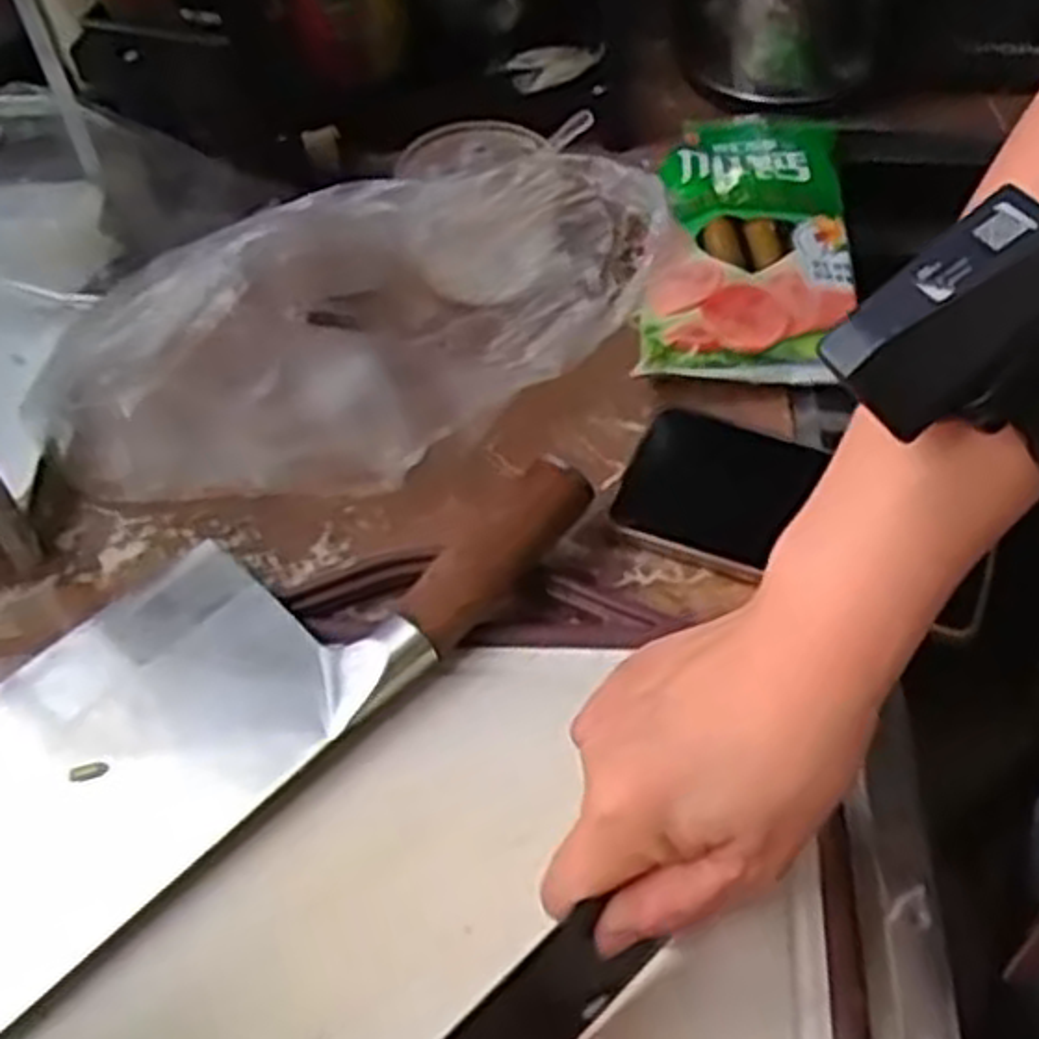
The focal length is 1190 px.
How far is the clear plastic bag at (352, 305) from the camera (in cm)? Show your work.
Endpoints: (36, 394), (644, 281)
Actual size ≈ 26.6 cm
Size in the image = sqrt((644 - 36)^2 + (394 - 281)^2) = 618 px
Depth = focal length * actual size / size in the image = 1190 * 26.6 / 618 = 51.2 cm
